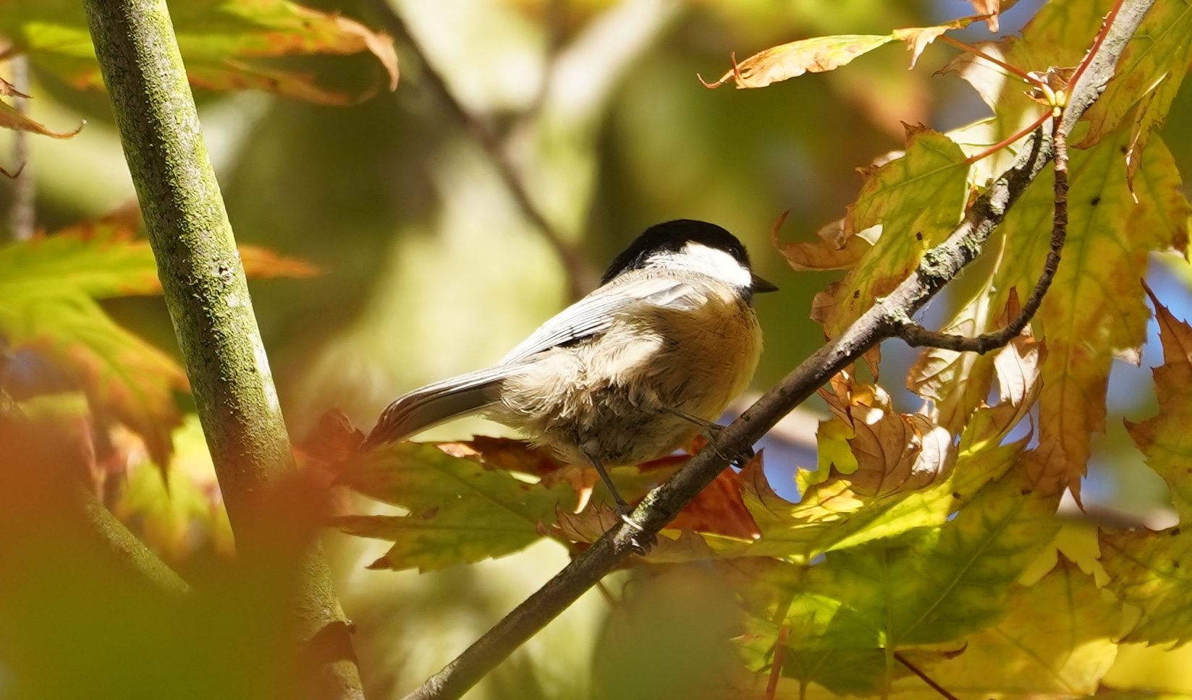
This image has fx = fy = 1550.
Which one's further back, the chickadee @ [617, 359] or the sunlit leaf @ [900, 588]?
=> the chickadee
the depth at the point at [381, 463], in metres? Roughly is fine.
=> 0.34 m
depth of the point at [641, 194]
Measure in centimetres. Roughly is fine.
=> 62 cm
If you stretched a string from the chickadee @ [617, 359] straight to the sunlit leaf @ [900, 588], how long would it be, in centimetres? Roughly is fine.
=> 14 cm
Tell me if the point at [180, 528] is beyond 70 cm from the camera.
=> no
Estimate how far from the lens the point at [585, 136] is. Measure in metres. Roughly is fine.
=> 0.58 m
